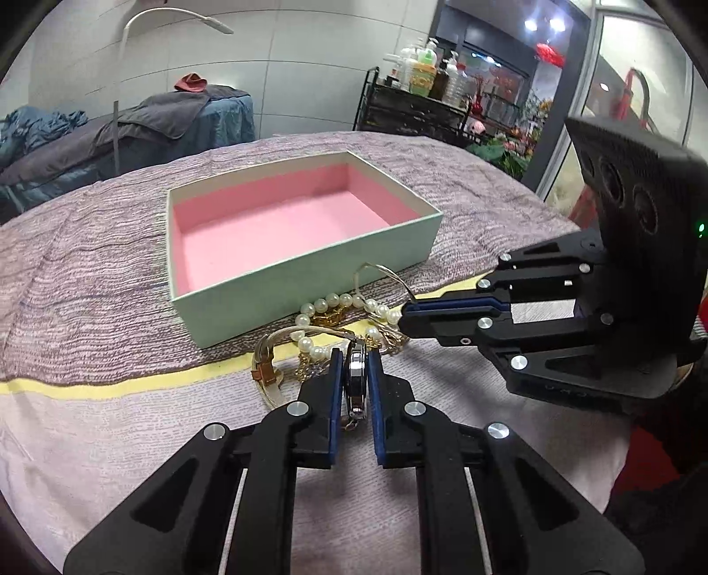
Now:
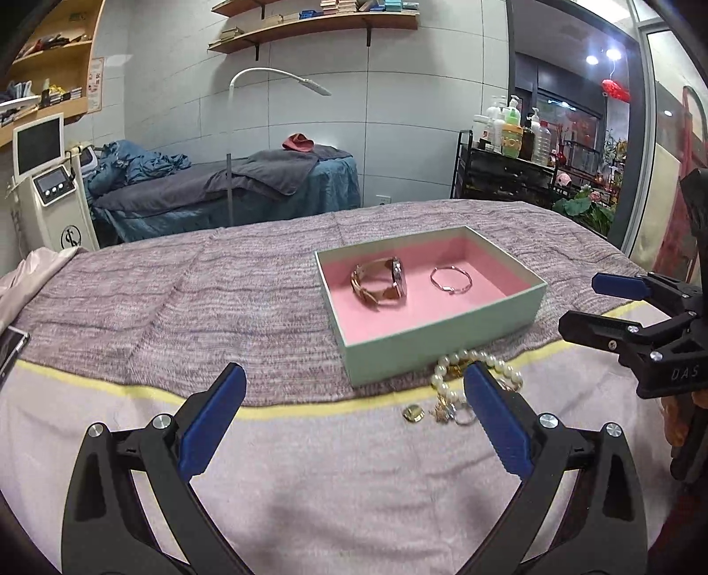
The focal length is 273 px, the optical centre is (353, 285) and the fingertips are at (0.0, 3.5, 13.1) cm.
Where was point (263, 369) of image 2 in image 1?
[115, 337]
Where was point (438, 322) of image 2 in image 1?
[296, 259]
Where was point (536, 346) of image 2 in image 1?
[431, 287]
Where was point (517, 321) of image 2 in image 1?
[406, 258]
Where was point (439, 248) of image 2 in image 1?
[315, 177]
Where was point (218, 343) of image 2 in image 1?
[75, 313]
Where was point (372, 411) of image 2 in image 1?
[221, 378]
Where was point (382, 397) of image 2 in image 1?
[233, 360]
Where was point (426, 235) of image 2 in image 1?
[299, 161]
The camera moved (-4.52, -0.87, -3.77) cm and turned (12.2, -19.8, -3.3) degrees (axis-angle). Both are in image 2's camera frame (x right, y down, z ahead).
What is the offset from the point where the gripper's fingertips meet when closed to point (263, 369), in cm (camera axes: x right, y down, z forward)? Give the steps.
In image 1: (115, 337)
Lens distortion: too large to triangulate
Depth by eye ≈ 22.0 cm
Right of the camera ≈ -7.8 cm
Down from the camera ≈ 7.3 cm
Offset = (right, down, depth) - fingertips = (-7.8, 7.3, 22.0) - (0.0, 3.5, 13.1) = (-7.8, 3.8, 8.9) cm
If I closed now, would that point be between the fingertips? no
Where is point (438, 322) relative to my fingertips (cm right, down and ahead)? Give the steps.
In image 1: (296, 259)
Lens distortion: too large to triangulate
Depth by eye ≈ 18.9 cm
Right of the camera ≈ 6.2 cm
Down from the camera ≈ 2.7 cm
Offset = (right, down, depth) - fingertips = (6.2, 2.7, 18.9) - (0.0, 3.5, 13.1) = (6.2, -0.8, 5.8) cm
If I closed now, would that point be between the fingertips? no
